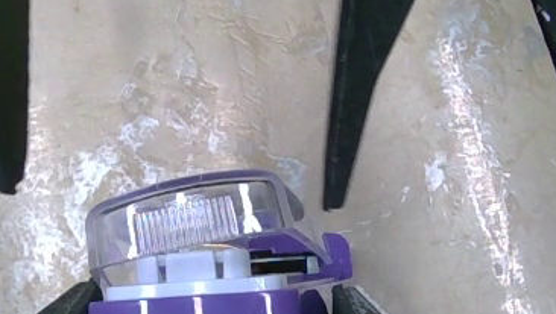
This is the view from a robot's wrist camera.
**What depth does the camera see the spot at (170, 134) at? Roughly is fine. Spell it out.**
thirteen inches

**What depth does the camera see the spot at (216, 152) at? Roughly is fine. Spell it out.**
thirteen inches

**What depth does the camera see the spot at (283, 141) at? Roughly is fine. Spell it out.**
thirteen inches

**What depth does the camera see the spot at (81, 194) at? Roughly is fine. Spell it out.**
thirteen inches

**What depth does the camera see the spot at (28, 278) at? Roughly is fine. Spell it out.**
twelve inches

